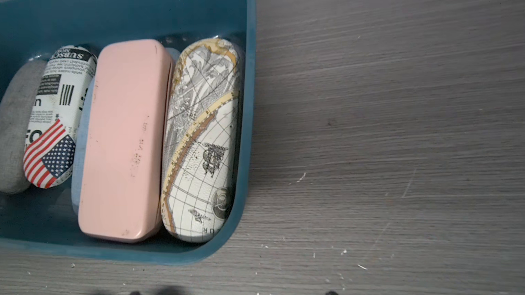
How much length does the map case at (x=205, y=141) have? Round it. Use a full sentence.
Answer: The actual length of the map case at (x=205, y=141) is close to 16 centimetres.
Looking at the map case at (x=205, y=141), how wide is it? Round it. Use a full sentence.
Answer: To fit around the map case at (x=205, y=141), the fingers should spread 6 centimetres.
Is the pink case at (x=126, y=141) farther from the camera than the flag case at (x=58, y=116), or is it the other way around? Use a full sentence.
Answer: Comparing how far the pink case at (x=126, y=141) and the flag case at (x=58, y=116) are from the camera, the farther is the flag case.
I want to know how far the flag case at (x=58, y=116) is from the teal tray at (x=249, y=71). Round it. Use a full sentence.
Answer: The distance separating the flag case at (x=58, y=116) and the teal tray is roughly 22 centimetres.
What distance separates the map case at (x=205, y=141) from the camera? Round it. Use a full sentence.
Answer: The map case at (x=205, y=141) lies at roughly 18 centimetres from the camera.
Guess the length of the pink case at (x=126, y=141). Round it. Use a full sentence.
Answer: Taking its longest dimension, the pink case at (x=126, y=141) measures about 17 centimetres.
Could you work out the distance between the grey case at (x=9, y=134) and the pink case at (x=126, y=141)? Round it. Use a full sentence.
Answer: From the grey case at (x=9, y=134) to the pink case at (x=126, y=141) it is 18 centimetres.
